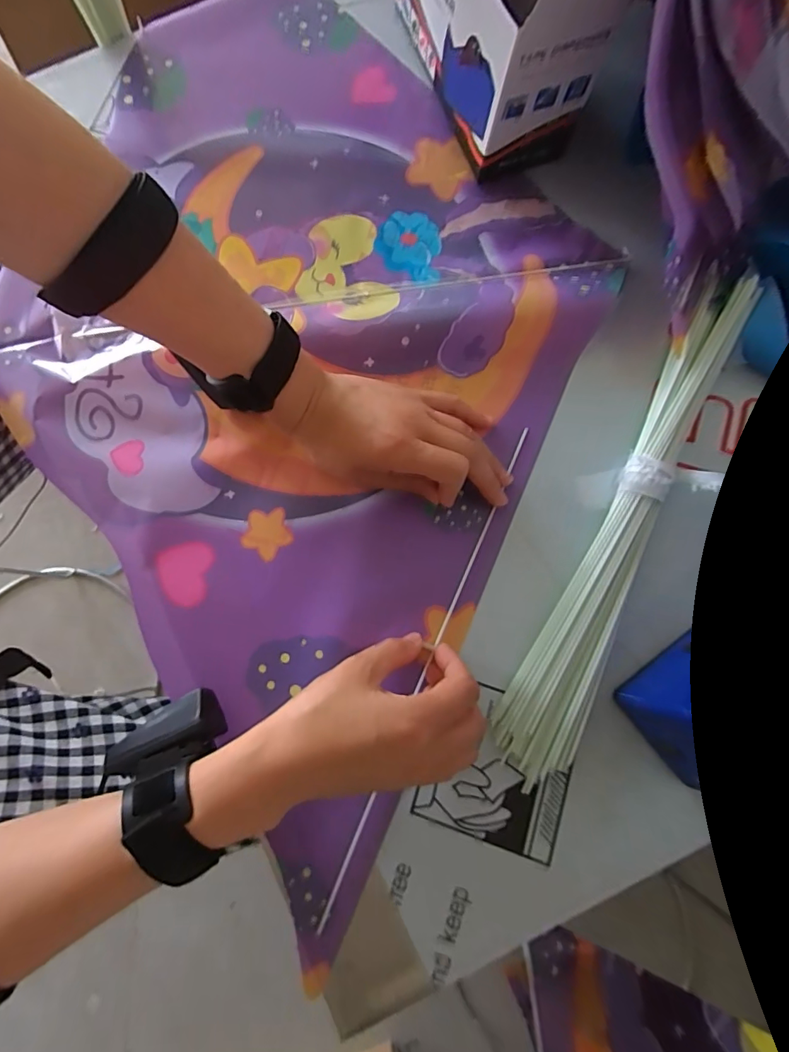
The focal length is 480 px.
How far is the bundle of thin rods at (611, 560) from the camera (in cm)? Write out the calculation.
Opposite edges: (712, 288), (517, 771)
Actual span ≈ 36.1 cm
Span in the image = sqrt((712 - 517)^2 + (771 - 288)^2) = 521 px
Distance = focal length * actual span / span in the image = 480 * 36.1 / 521 = 33.3 cm
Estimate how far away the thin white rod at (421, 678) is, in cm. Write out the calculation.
Opposite edges: (526, 428), (317, 932)
Actual span ≈ 37.6 cm
Span in the image = sqrt((526 - 317)^2 + (932 - 428)^2) = 546 px
Distance = focal length * actual span / span in the image = 480 * 37.6 / 546 = 33.1 cm
